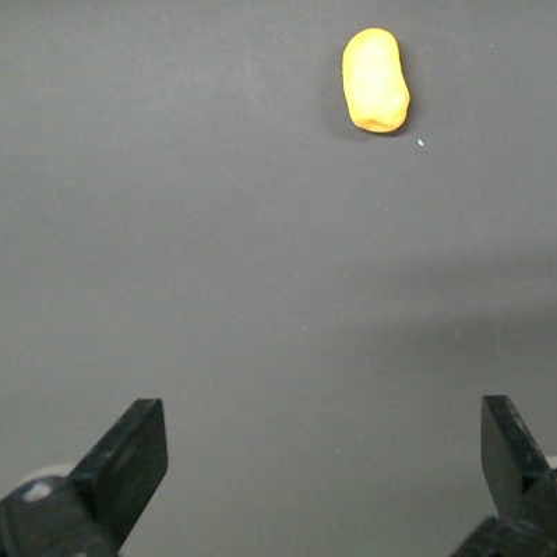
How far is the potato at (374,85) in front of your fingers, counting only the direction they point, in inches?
13.1 in
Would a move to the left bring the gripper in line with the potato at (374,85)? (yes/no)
no
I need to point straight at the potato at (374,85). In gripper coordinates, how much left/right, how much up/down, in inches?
0.9 in to the right / 6.3 in up
